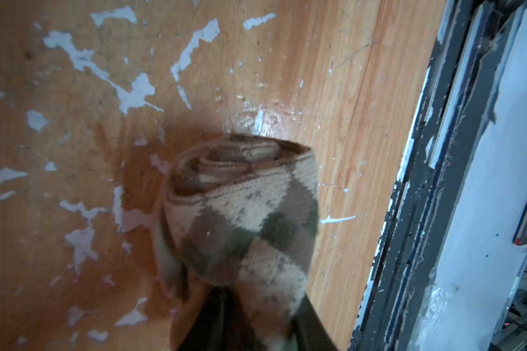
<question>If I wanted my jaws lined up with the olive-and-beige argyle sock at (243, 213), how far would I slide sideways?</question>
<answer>Left: 0.3 centimeters</answer>
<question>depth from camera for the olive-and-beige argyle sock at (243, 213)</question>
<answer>Approximately 6.4 centimeters</answer>
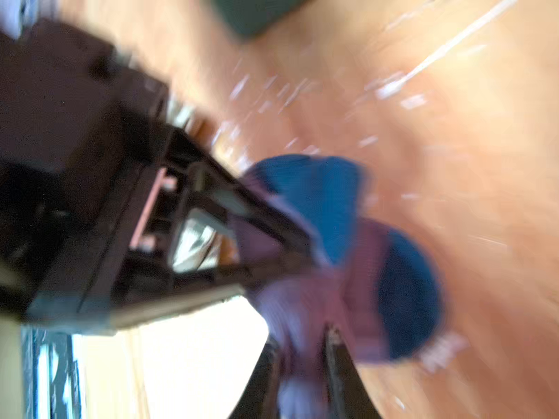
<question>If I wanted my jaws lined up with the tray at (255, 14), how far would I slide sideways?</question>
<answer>Left: 4.1 centimeters</answer>
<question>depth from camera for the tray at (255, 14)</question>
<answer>Approximately 21.6 centimeters</answer>
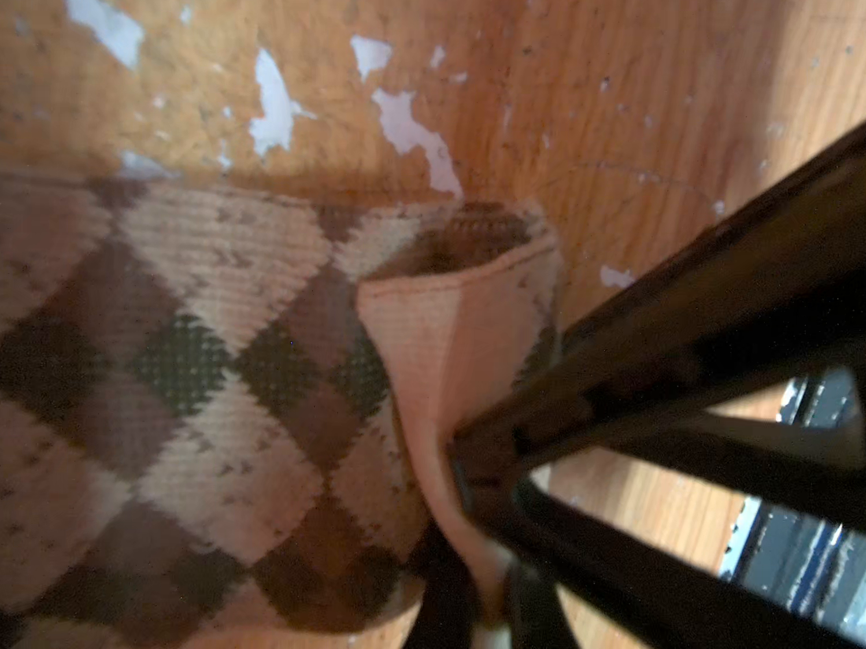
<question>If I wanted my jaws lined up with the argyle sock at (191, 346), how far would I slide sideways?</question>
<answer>Left: 4.9 centimeters</answer>
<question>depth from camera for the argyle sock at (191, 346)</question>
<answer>Approximately 6.6 centimeters</answer>
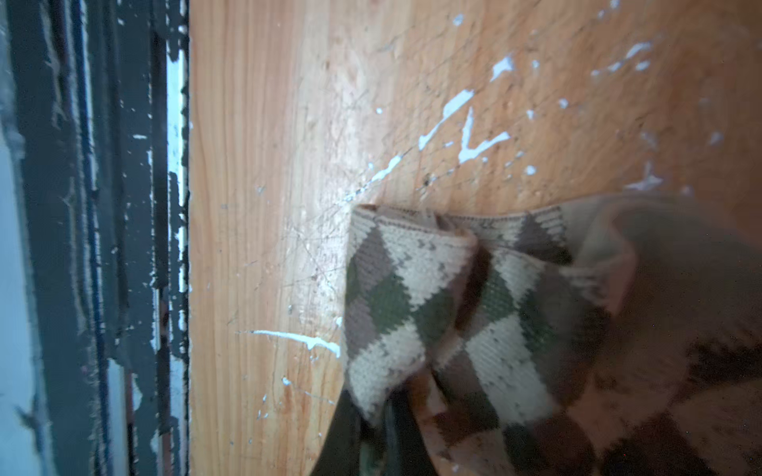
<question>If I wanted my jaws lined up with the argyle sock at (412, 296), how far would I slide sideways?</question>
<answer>Right: 1.1 centimeters</answer>
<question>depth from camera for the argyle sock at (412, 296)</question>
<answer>Approximately 6.6 centimeters</answer>
